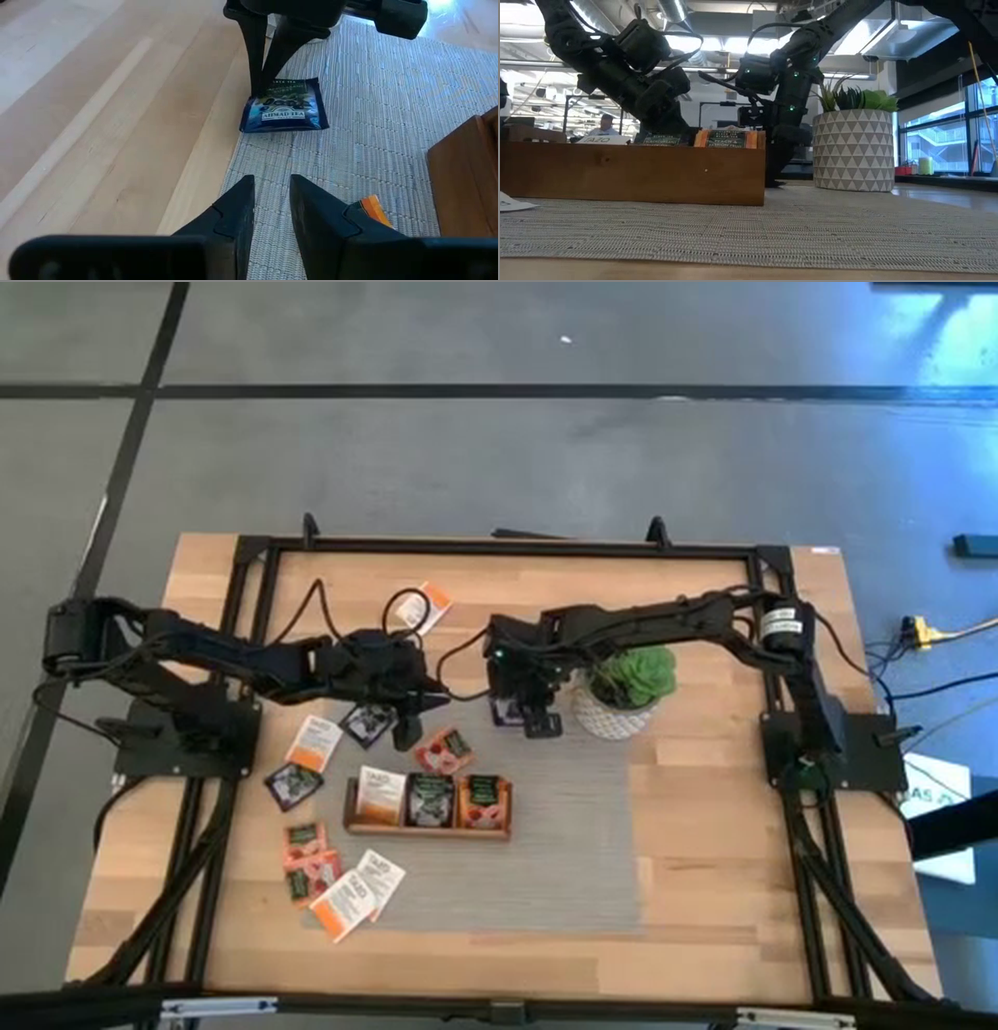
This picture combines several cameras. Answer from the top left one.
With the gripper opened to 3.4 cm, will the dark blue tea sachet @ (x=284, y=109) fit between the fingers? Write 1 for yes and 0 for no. 0
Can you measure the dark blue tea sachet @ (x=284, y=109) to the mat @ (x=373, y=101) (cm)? My estimate is 9 cm.
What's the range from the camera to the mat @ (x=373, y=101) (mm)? Looks like 239 mm.
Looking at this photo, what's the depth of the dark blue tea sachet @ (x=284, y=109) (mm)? Roughly 211 mm.
